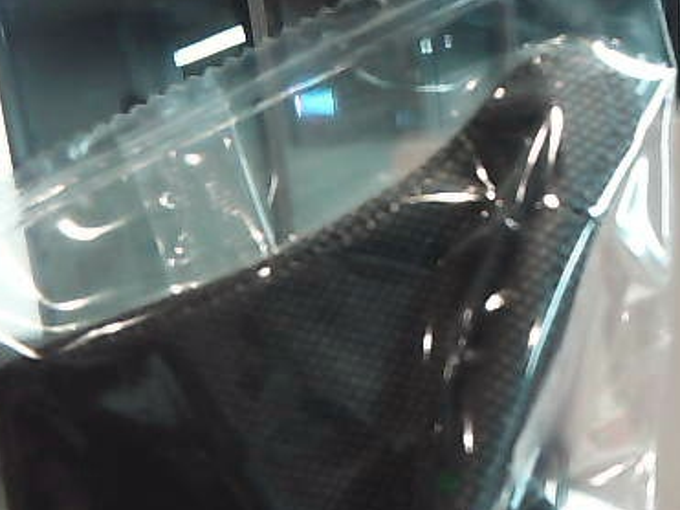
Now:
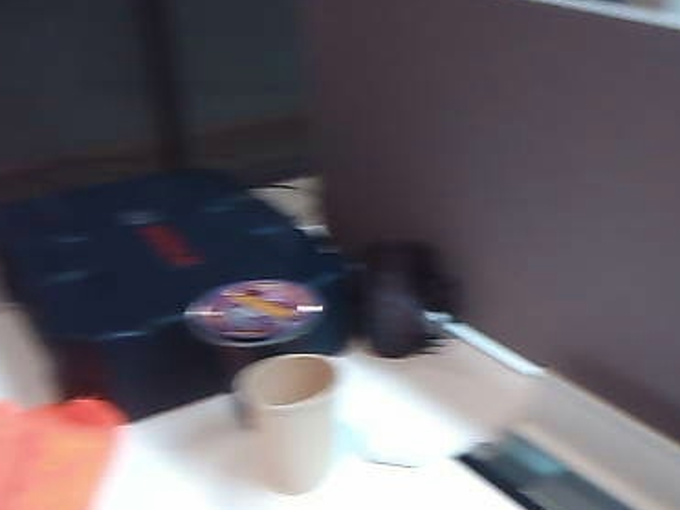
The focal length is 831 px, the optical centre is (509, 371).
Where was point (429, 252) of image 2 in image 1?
hidden
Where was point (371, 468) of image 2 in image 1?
out of view
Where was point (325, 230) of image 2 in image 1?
hidden
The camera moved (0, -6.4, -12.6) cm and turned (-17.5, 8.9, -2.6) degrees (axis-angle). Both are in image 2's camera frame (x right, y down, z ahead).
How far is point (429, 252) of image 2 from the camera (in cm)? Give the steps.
In image 1: hidden, so can't triangulate
Depth ≈ 83.9 cm
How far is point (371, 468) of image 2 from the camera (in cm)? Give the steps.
In image 1: out of view, so can't triangulate
Depth ≈ 69.6 cm
